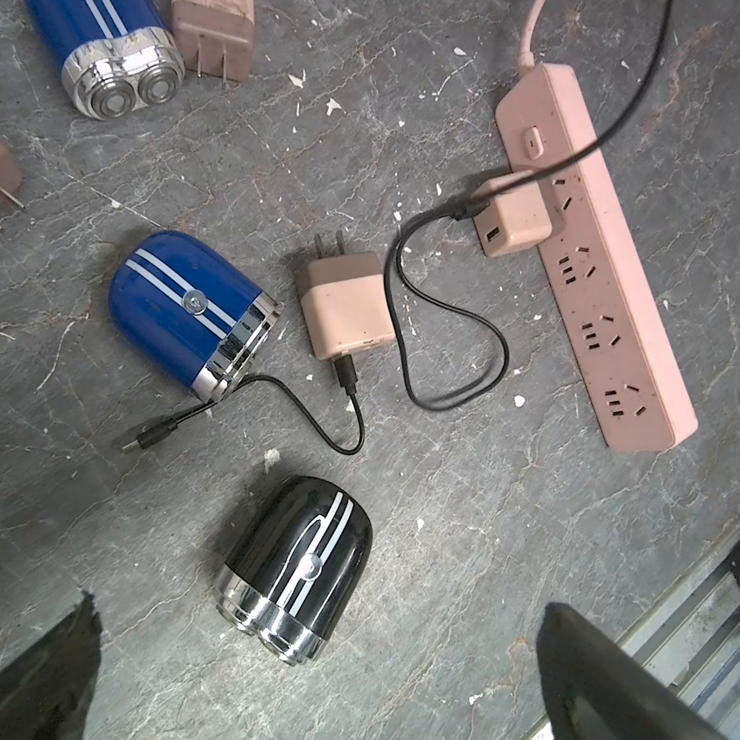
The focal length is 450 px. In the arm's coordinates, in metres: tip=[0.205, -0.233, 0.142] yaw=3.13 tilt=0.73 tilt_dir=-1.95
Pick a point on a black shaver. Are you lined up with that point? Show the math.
Black shaver: at (292, 570)
Spot straight below the gripper: (245, 562)
Gap right in the image ≈ 0.019 m
Gap up in the image ≈ -0.004 m
Image right, in the arm's axes = (cos(yaw), sin(yaw)) = (cos(3.13), sin(3.13)) = (-1.000, 0.012)
Image up, in the arm's axes = (-sin(yaw), cos(yaw)) = (-0.012, -1.000)
Move = gap right · image right + gap up · image up = 0.019 · (-1.000, 0.012) + (-0.004) · (-0.012, -1.000) = (-0.019, 0.004) m
Goal = tip + move = (0.205, -0.233) + (-0.019, 0.004) = (0.186, -0.229) m
Distance to move = √((-0.019)² + 0.004²) = 0.019 m
Lined up (within 0.02 m)? 0.019 < 0.02, so yes
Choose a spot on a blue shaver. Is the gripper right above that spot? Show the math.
Blue shaver: at (194, 313)
Spot straight below the gripper: (245, 562)
Gap right in the image ≈ -0.025 m
Gap up in the image ≈ 0.098 m
Image right, in the arm's axes = (cos(yaw), sin(yaw)) = (cos(3.13), sin(3.13)) = (-1.000, 0.012)
Image up, in the arm's axes = (-sin(yaw), cos(yaw)) = (-0.012, -1.000)
Move = gap right · image right + gap up · image up = -0.025 · (-1.000, 0.012) + 0.098 · (-0.012, -1.000) = (0.024, -0.098) m
Goal = tip + move = (0.205, -0.233) + (0.024, -0.098) = (0.229, -0.331) m
Distance to move = √(0.024² + (-0.098)²) = 0.101 m
Lined up (within 0.02 m)? 0.101 ≥ 0.02, so no
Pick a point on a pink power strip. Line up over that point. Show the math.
Pink power strip: at (591, 260)
Spot straight below the gripper: (245, 562)
Gap right in the image ≈ 0.204 m
Gap up in the image ≈ 0.152 m
Image right, in the arm's axes = (cos(yaw), sin(yaw)) = (cos(3.13), sin(3.13)) = (-1.000, 0.012)
Image up, in the arm's axes = (-sin(yaw), cos(yaw)) = (-0.012, -1.000)
Move = gap right · image right + gap up · image up = 0.204 · (-1.000, 0.012) + 0.152 · (-0.012, -1.000) = (-0.206, -0.150) m
Goal = tip + move = (0.205, -0.233) + (-0.206, -0.150) = (-0.001, -0.383) m
Distance to move = √((-0.206)² + (-0.150)²) = 0.255 m
Lined up before moving (within 0.02 m)? 0.255 ≥ 0.02, so no
